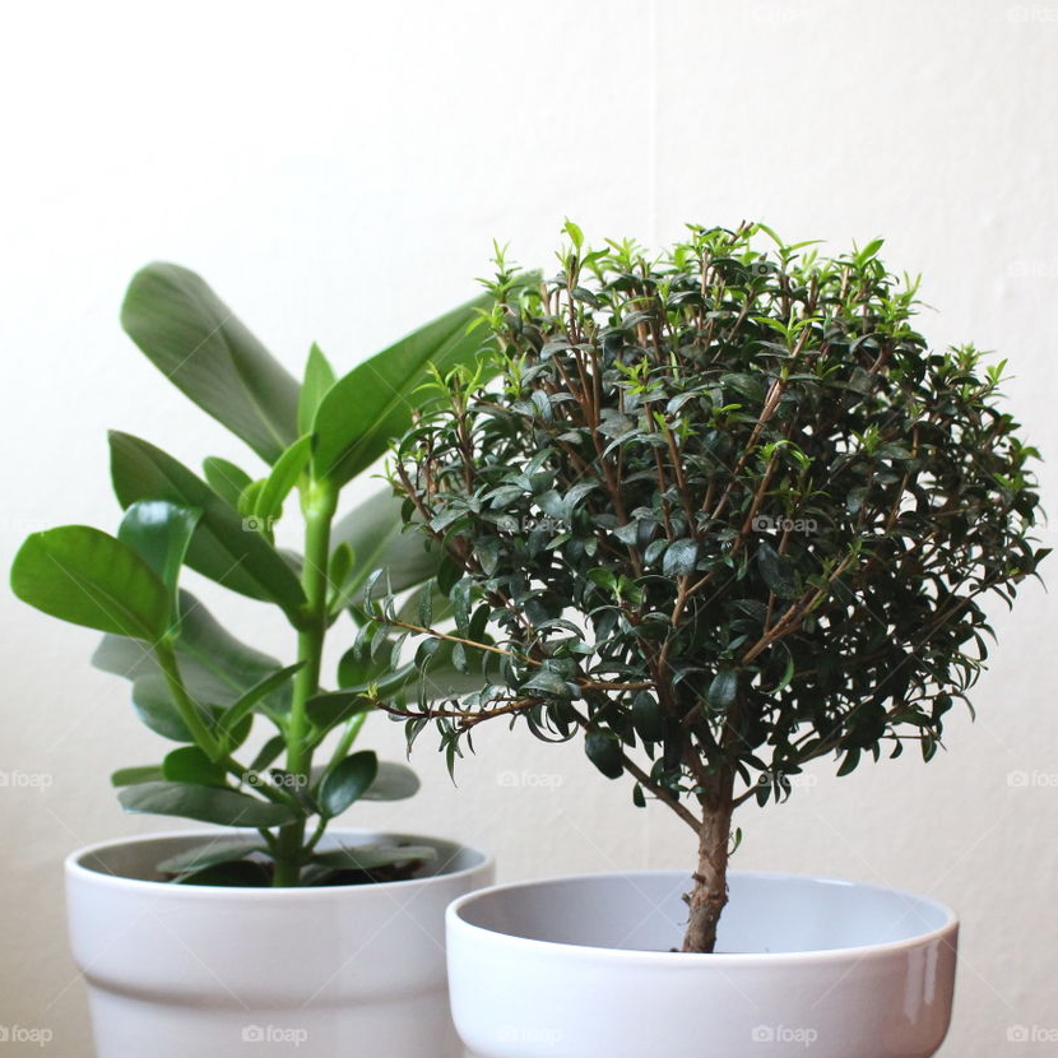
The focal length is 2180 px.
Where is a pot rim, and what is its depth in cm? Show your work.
Pixel: (696, 956)
Edge pixels: (446, 918), (955, 927)
Size in the image = sqrt((955 - 446)**2 + (927 - 918)**2) = 509 px
Real size ~ 14.6 cm
Distance = focal length * real size / size in the image = 2180 * 14.6 / 509 = 62.5 cm
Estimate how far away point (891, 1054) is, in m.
0.631
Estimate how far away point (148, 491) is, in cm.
75.9
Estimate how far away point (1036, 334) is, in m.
0.981
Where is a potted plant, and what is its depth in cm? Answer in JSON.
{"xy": [706, 666], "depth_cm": 63.0}
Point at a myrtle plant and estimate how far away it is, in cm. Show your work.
Pixel: (710, 523)
Edge pixels: (372, 601), (1034, 454)
Size in the image = sqrt((1034 - 372)**2 + (601 - 454)**2) = 678 px
Real size ~ 19.9 cm
Distance = focal length * real size / size in the image = 2180 * 19.9 / 678 = 64.0 cm
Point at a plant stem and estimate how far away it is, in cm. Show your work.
Pixel: (310, 671)
Edge pixels: (287, 884), (323, 485)
Size in the image = sqrt((323 - 287)**2 + (884 - 485)**2) = 401 px
Real size ~ 14.2 cm
Distance = focal length * real size / size in the image = 2180 * 14.2 / 401 = 77.2 cm
